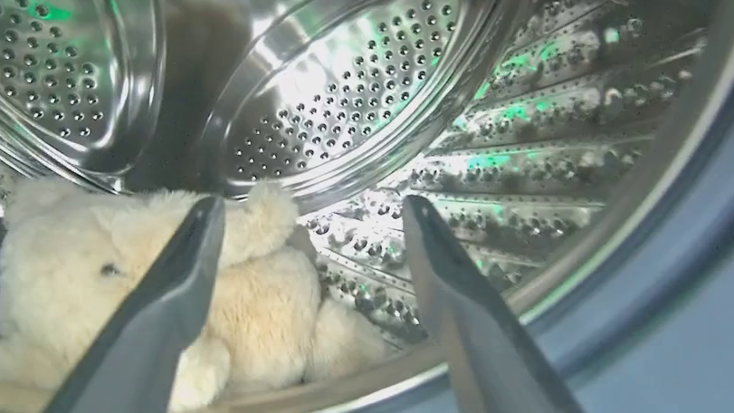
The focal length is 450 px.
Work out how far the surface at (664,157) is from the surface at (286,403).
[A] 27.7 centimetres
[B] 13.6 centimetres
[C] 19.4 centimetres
[C]
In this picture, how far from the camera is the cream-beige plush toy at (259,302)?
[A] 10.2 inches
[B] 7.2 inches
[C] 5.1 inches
[A]
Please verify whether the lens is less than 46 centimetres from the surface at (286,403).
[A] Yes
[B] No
[A]
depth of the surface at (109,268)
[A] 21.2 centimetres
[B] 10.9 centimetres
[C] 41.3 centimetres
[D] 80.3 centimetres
[A]
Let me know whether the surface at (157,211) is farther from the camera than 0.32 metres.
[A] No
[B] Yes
[A]
